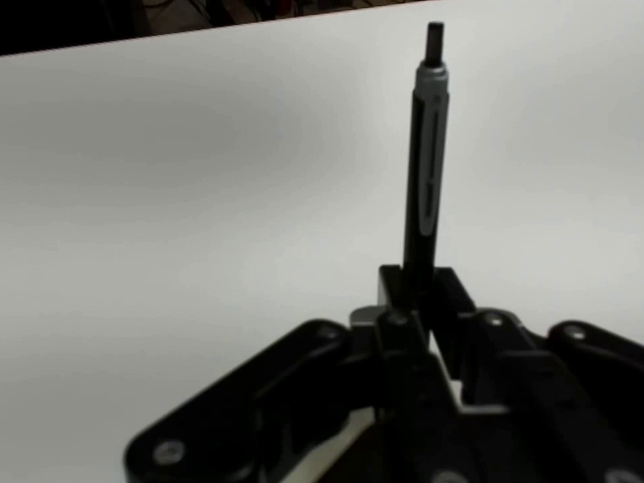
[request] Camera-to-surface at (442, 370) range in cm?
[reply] about 9.9 centimeters
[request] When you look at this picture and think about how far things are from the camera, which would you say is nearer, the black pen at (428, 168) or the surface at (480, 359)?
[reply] the surface at (480, 359)
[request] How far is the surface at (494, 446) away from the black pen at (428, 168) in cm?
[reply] about 7.9 centimeters
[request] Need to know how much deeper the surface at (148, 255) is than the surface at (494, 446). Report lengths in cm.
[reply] about 27.1 centimeters
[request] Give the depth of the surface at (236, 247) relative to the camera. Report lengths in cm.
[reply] about 36.6 centimeters
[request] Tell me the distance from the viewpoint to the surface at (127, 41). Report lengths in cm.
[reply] about 42.3 centimeters
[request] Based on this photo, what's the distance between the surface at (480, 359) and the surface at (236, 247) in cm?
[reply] about 27.0 centimeters
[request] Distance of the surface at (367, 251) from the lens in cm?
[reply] about 37.3 centimeters
